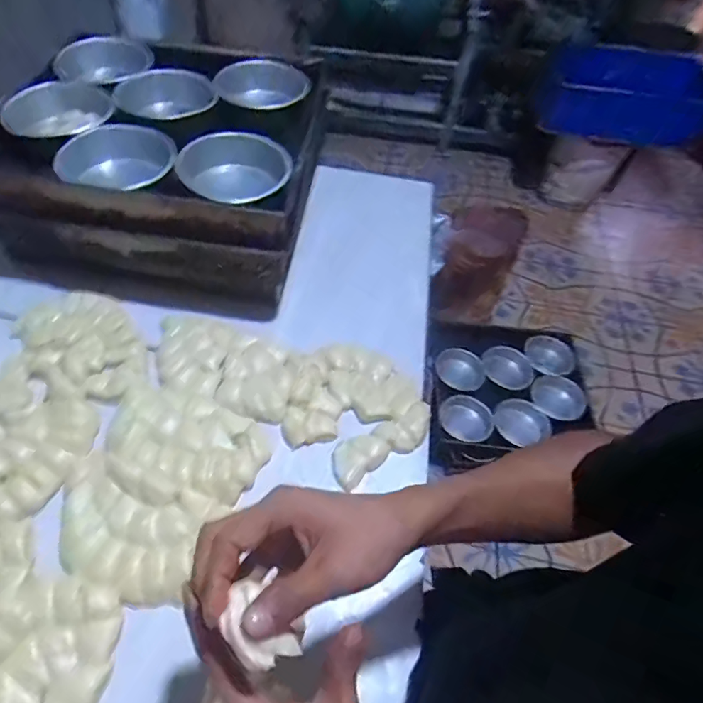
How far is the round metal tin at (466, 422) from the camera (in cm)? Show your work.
Endpoints: (438, 419), (492, 419)
Actual span ~ 16.7 cm
Span in pixels = 492 - 438 = 54 px
Focal length ~ 480 px
Depth = focal length * actual span / span in pixels = 480 * 16.7 / 54 = 148.4 cm
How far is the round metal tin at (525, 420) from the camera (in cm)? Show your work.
Endpoints: (493, 422), (550, 422)
Actual span ~ 17.6 cm
Span in pixels = 550 - 493 = 57 px
Depth = focal length * actual span / span in pixels = 480 * 17.6 / 57 = 148.2 cm
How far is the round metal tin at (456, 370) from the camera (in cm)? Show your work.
Endpoints: (434, 370), (484, 370)
Actual span ~ 16.7 cm
Span in pixels = 484 - 434 = 50 px
Depth = focal length * actual span / span in pixels = 480 * 16.7 / 50 = 160.3 cm
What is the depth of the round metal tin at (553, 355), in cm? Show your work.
Endpoints: (524, 355), (575, 355)
Actual span ~ 17.3 cm
Span in pixels = 575 - 524 = 51 px
Depth = focal length * actual span / span in pixels = 480 * 17.3 / 51 = 162.8 cm
